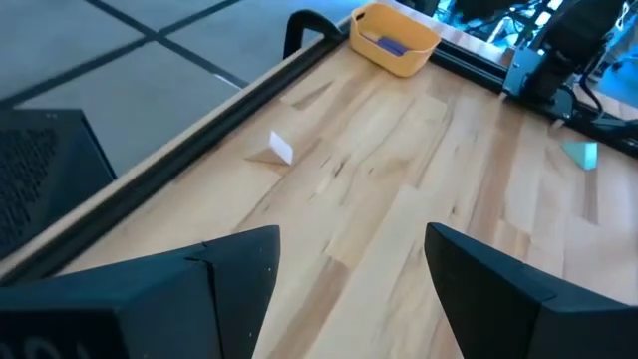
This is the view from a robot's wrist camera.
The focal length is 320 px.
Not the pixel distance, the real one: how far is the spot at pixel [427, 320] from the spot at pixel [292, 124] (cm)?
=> Around 30 centimeters, point to point.
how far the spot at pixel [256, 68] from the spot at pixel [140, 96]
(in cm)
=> 65 centimeters or so.
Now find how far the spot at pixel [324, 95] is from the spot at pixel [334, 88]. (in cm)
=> Just about 3 centimeters.
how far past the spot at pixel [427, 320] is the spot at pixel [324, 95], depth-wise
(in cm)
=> Just about 19 centimeters.
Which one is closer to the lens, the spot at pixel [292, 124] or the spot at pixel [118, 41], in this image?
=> The spot at pixel [292, 124] is nearer the lens.
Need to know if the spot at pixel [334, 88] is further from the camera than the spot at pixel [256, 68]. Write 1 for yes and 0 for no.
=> 0
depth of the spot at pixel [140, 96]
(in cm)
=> The camera is 160 centimeters from the spot at pixel [140, 96].
